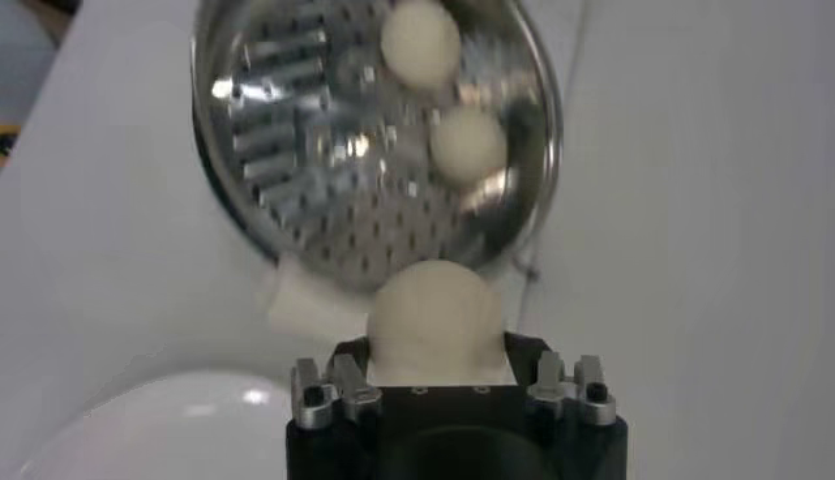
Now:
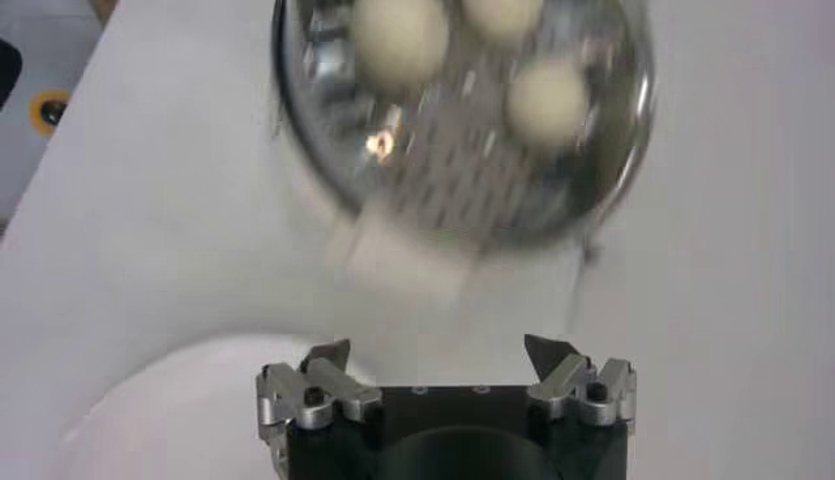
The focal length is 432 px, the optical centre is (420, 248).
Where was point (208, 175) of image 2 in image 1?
[151, 219]
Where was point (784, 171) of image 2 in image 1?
[698, 195]
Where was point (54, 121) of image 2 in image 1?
[7, 152]
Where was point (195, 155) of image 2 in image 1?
[138, 201]
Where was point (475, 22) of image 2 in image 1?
[395, 72]
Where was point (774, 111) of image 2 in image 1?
[690, 137]
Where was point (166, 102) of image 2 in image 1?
[107, 151]
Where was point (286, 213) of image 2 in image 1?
[231, 251]
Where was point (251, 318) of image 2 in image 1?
[199, 354]
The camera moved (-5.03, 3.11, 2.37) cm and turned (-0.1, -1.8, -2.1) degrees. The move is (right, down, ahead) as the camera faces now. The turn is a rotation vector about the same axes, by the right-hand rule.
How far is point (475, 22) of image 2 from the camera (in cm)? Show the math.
Match in image 1: (395, 72)
Lens distortion: small
Without the rotation = (395, 72) rotated by (0.1, 1.8, 2.1) degrees = (415, 71)
Parallax in x = 415 − 475 = -60 px
Pixels from centre = 415 − 420 = -5 px
Depth = (focal length × move right − pixels from centre × move ahead) ÷ parallax = (432 × (-5.03) − (-5) × 2.37) ÷ (-60) = (-2172.96 − (-11.85)) ÷ (-60) = -2161.11 ÷ (-60) = 36.0 cm
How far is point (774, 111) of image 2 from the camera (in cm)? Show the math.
Match in image 1: (690, 137)
Lens distortion: small
Without the rotation = (690, 137) rotated by (0.1, 1.8, 2.1) degrees = (713, 144)
Parallax in x = 713 − 774 = -61 px
Pixels from centre = 713 − 420 = 293 px
Depth = (focal length × move right − pixels from centre × move ahead) ÷ parallax = (432 × (-5.03) − 293 × 2.37) ÷ (-61) = (-2172.96 − 694.41) ÷ (-61) = -2867.37 ÷ (-61) = 47.0 cm
